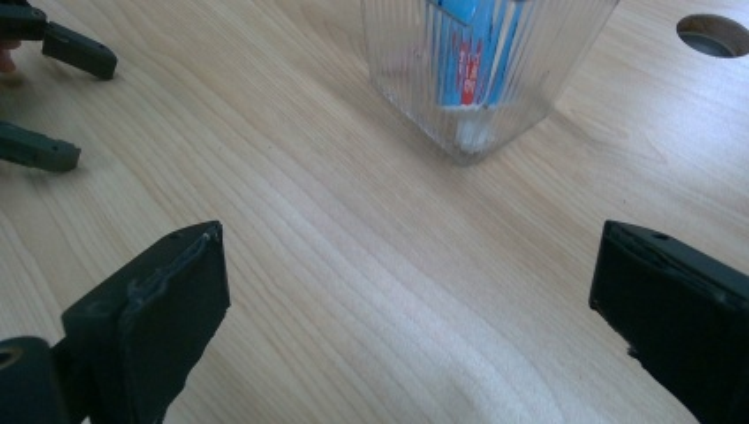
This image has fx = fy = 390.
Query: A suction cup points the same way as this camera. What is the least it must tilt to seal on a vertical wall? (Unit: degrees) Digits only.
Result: 61
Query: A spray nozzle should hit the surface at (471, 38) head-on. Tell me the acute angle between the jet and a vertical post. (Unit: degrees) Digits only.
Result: 86
